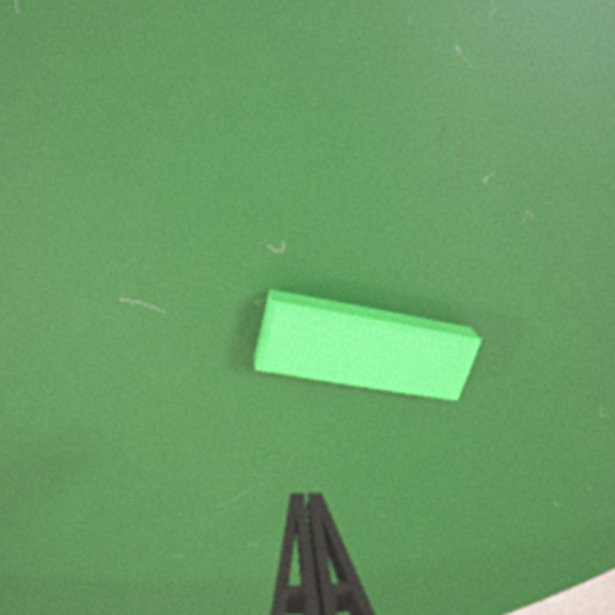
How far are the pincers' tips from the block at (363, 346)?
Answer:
The block at (363, 346) is 6.5 centimeters away.
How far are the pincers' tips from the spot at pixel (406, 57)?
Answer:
The spot at pixel (406, 57) is 11.8 centimeters away.
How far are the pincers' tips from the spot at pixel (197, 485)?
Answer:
The spot at pixel (197, 485) is 9.8 centimeters away.
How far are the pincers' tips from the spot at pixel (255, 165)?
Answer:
The spot at pixel (255, 165) is 9.1 centimeters away.
